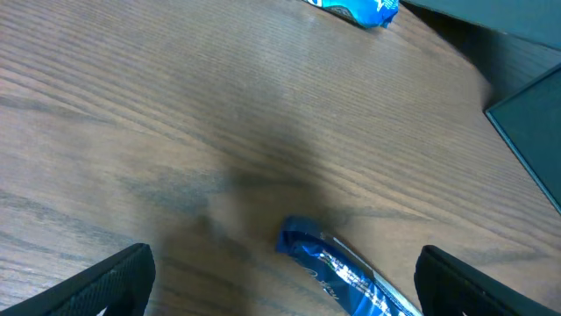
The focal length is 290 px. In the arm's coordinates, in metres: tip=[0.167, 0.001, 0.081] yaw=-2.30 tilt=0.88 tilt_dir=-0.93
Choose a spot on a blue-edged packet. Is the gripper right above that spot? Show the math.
Blue-edged packet: pixel (349, 280)
Going straight down, the gripper lands at: (243, 268)
Error right in the picture ~ 0.066 m
Error up in the picture ~ -0.007 m
Picture right, in the arm's axes = (cos(yaw), sin(yaw)) = (cos(-2.30), sin(-2.30)) = (-0.666, -0.746)
Picture up, in the arm's axes = (-sin(yaw), cos(yaw)) = (0.746, -0.666)
Move = error right * picture right + error up * picture up = 0.066 * (-0.666, -0.746) + (-0.007) * (0.746, -0.666) = (-0.049, -0.045) m
New position = tip + move = (0.167, 0.001) + (-0.049, -0.045) = (0.118, -0.044) m
Distance to move = sqrt((-0.049)**2 + (-0.045)**2) = 0.067 m
Lined up (within 0.02 m)? 0.067 >= 0.02, so no
